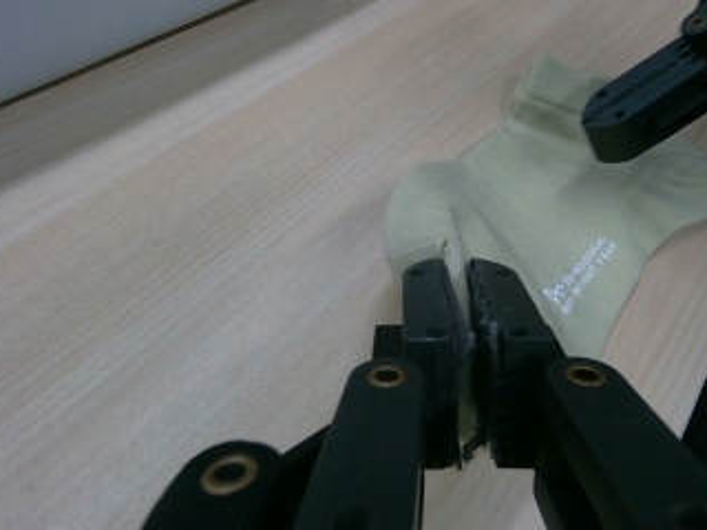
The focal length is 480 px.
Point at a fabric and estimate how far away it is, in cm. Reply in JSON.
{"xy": [522, 204], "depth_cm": 17.8}
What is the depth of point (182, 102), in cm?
17.6
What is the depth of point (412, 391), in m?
0.066
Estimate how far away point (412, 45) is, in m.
0.221
